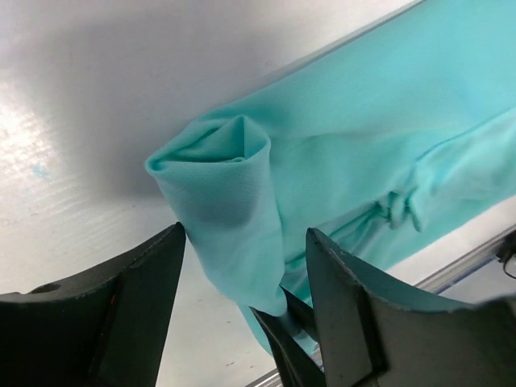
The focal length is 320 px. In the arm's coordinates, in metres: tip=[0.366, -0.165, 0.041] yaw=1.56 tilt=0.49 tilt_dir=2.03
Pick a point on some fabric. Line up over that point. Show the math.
Fabric: pixel (382, 145)
Where the gripper would land: (239, 224)
Offset right in the image ≈ 0.097 m
Offset up in the image ≈ 0.015 m
Image right, in the arm's axes = (cos(yaw), sin(yaw)) = (cos(1.56), sin(1.56)) = (0.011, 1.000)
Image up, in the arm's axes = (-sin(yaw), cos(yaw)) = (-1.000, 0.011)
Move = offset right · image right + offset up · image up = 0.097 · (0.011, 1.000) + 0.015 · (-1.000, 0.011) = (-0.014, 0.097) m
Goal = tip + move = (0.366, -0.165) + (-0.014, 0.097) = (0.352, -0.068) m
Distance to move = √((-0.014)² + 0.097²) = 0.098 m
Lined up before the move (within 0.02 m)? 0.098 ≥ 0.02, so no
